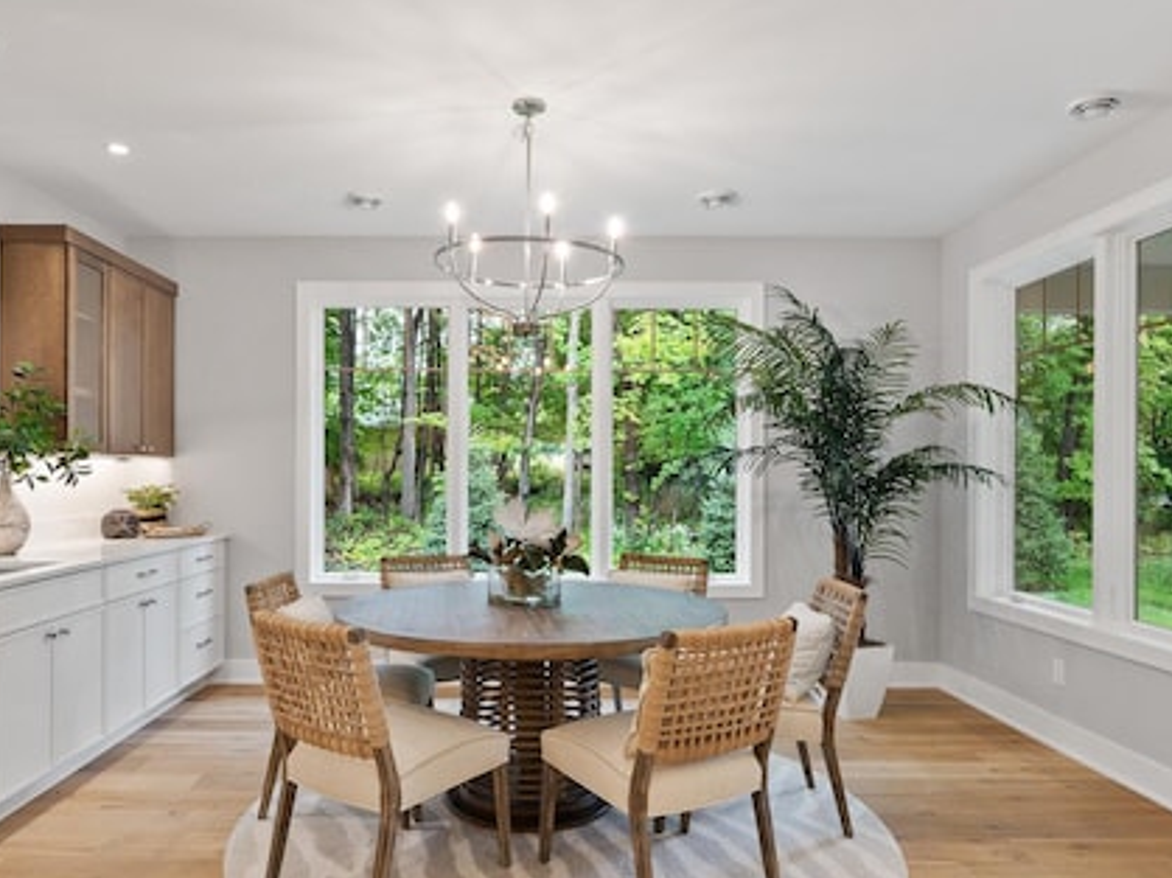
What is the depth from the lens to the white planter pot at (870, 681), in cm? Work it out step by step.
Edges: (880, 642), (856, 721)
Actual size across the line of sight ~ 41.3 cm
Size in the image = sqrt((880 - 856)**2 + (721 - 642)**2) = 83 px
Focal length ~ 880 px
Depth = focal length * actual size / size in the image = 880 * 41.3 / 83 = 437.9 cm
